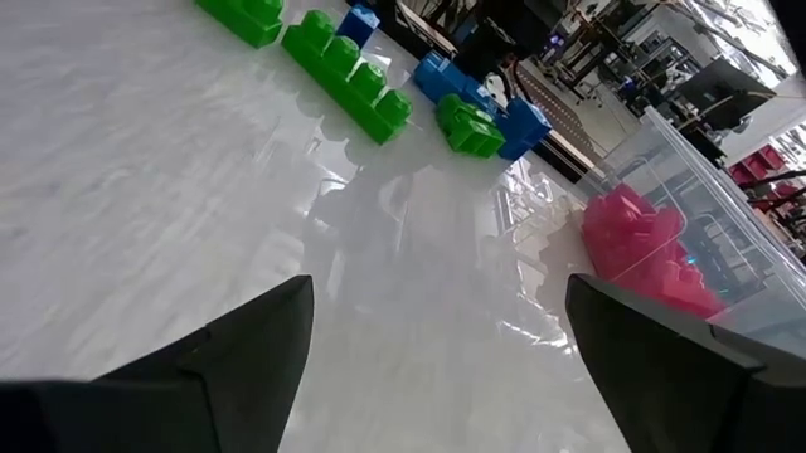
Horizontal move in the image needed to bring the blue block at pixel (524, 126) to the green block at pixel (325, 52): left.
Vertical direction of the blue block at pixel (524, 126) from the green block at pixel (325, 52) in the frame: down
